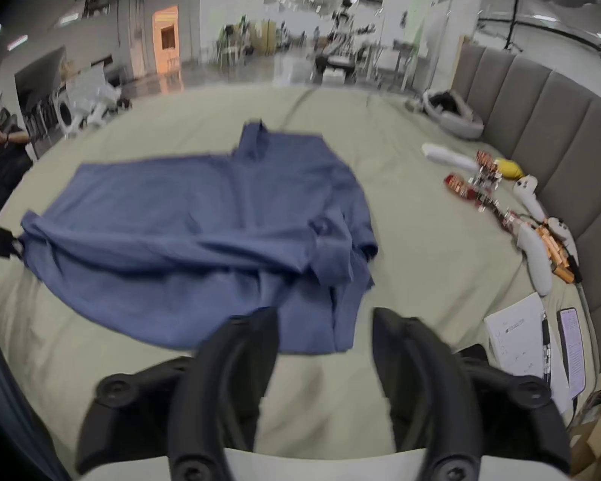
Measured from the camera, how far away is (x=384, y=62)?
3.343 meters

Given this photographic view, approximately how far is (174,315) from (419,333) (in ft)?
0.694

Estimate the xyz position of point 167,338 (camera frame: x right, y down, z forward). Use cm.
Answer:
(-13.0, 9.7, 17.2)

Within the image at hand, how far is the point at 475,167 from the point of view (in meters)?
0.362

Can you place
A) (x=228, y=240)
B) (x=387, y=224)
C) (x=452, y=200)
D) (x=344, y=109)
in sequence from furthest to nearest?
(x=344, y=109) → (x=452, y=200) → (x=387, y=224) → (x=228, y=240)

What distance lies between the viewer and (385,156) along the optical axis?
371mm

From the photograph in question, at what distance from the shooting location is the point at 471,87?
0.478m

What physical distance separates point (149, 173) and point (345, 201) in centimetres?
35.2

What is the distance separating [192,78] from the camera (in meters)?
3.356

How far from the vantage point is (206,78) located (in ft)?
10.594

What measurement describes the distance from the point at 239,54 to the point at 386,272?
19.805ft

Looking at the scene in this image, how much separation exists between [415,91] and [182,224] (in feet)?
13.458

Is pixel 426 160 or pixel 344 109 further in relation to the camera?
pixel 344 109

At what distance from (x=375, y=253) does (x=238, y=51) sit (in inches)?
238.15

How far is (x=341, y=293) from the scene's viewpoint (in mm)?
205

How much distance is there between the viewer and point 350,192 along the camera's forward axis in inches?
11.55

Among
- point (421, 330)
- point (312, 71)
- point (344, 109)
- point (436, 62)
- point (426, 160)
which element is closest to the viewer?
point (421, 330)

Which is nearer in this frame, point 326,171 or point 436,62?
point 326,171

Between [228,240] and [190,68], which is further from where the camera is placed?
[190,68]

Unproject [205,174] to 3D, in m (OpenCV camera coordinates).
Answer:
(-0.157, -0.104, 0.321)

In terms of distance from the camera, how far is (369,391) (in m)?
0.150

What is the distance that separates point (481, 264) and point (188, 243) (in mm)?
367

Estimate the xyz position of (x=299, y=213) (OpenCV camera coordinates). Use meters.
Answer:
(-0.001, -0.034, 0.272)
